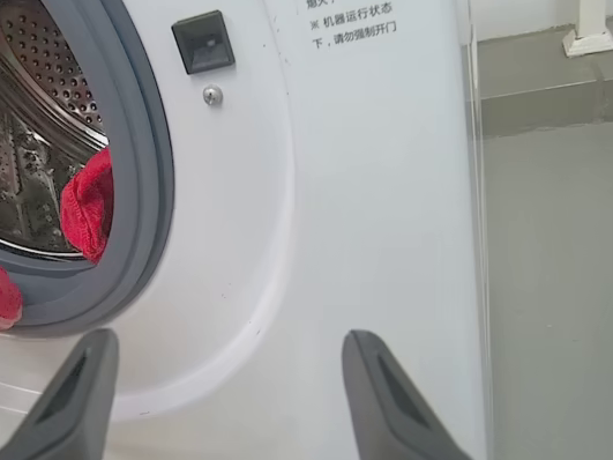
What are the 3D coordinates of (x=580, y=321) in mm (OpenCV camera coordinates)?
(283, 98, 640)

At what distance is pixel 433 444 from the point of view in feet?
0.247

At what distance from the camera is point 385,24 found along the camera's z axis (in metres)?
0.189

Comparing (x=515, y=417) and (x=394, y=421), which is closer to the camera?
(x=394, y=421)

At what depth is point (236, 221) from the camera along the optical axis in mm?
271

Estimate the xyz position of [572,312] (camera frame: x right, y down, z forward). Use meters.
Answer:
(0.280, 0.090, 0.653)

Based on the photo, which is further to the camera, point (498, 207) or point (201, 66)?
point (498, 207)

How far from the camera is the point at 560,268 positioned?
71.0 centimetres

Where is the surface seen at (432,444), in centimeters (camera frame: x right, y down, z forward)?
(1.6, 2.8, 7.5)

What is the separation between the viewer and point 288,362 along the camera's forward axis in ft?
0.988

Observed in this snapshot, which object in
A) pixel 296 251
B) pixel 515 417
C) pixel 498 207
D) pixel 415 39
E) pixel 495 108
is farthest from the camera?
pixel 495 108

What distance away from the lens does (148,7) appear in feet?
0.710

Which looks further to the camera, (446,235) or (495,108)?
(495,108)

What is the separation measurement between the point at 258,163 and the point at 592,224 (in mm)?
631

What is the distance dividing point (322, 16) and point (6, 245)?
341 mm

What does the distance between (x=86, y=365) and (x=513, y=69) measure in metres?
1.009

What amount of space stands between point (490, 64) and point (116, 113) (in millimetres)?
901

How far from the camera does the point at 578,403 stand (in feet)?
1.838

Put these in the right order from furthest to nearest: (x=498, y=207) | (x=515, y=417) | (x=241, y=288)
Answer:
(x=498, y=207), (x=515, y=417), (x=241, y=288)

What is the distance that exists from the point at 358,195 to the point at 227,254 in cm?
8.6

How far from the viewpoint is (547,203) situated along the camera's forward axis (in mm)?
814

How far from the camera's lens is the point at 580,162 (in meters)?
0.876

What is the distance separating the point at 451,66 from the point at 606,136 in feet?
2.676
